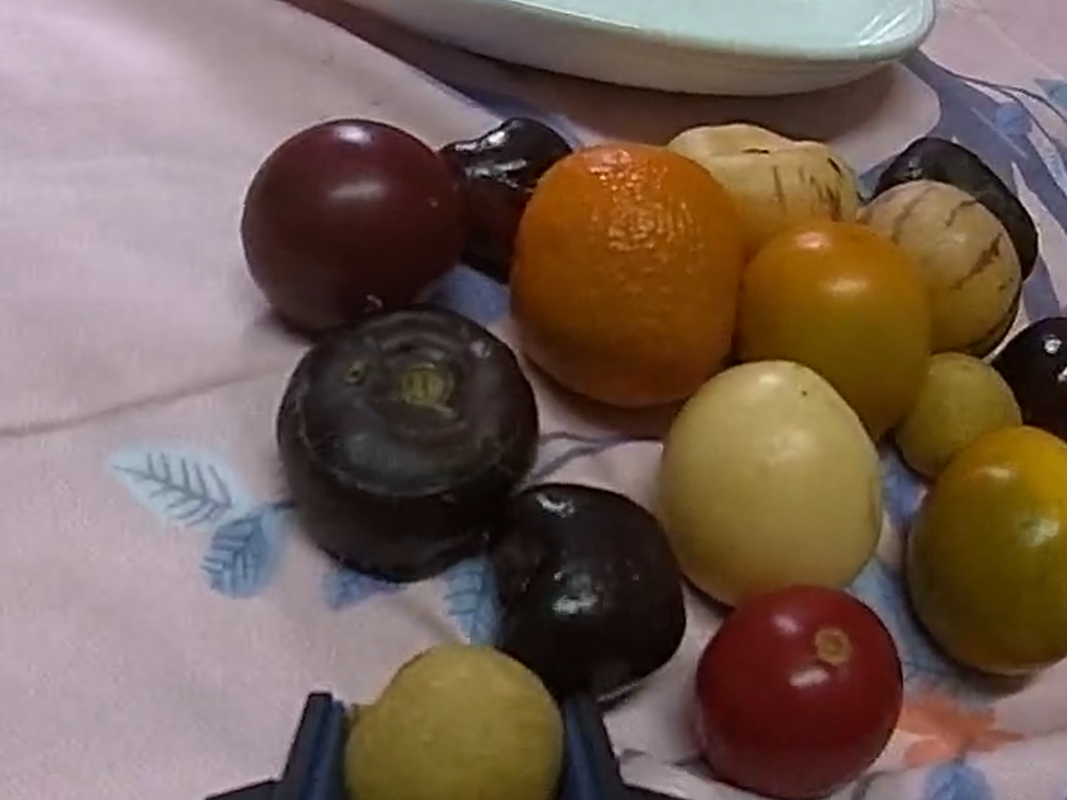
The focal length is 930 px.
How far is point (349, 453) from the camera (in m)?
0.13
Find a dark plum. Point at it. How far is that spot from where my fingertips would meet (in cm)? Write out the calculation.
Where the fingertips would meet: pixel (443, 726), depth ≈ 13.1 cm
Dark plum: pixel (588, 593), depth ≈ 12.3 cm
Forward = object depth − fingertip depth = 12.3 − 13.1 = -0.8 cm
Right of the fingertips ≈ 1.9 cm
Down from the fingertips ≈ -2.0 cm
Straight-line distance = √(forward² + right² + down²) = √((-0.8)² + 1.9² + (-2.0)²) = 2.9 cm
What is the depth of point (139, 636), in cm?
13.2
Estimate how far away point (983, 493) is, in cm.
13.3
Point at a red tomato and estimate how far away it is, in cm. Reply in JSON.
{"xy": [794, 689], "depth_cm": 11.1}
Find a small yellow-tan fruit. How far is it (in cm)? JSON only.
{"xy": [453, 761], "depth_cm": 10.5}
